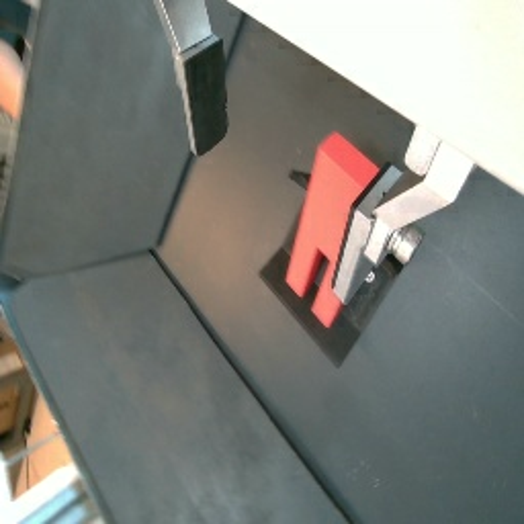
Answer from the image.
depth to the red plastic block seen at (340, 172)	243 mm
